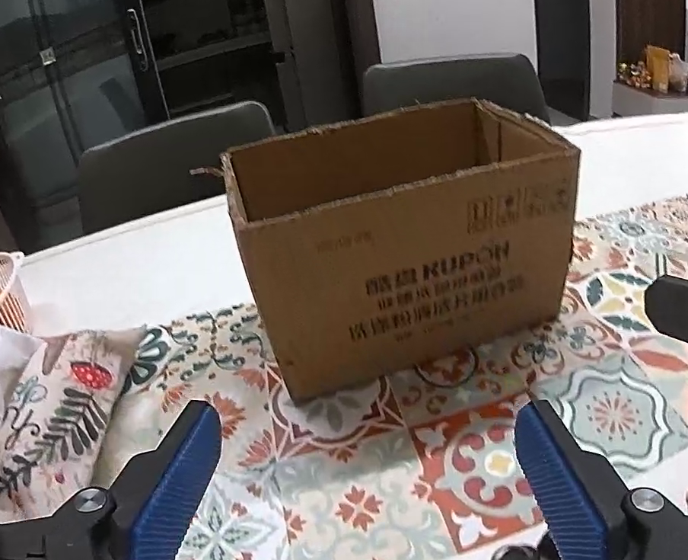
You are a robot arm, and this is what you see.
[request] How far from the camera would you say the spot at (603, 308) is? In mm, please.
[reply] Approximately 359 mm.
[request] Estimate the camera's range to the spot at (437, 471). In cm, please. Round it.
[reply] Approximately 27 cm.
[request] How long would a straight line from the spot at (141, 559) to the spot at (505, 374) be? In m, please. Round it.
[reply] Approximately 0.30 m.
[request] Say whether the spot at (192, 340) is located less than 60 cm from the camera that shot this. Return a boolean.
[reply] True
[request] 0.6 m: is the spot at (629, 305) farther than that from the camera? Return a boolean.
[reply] False
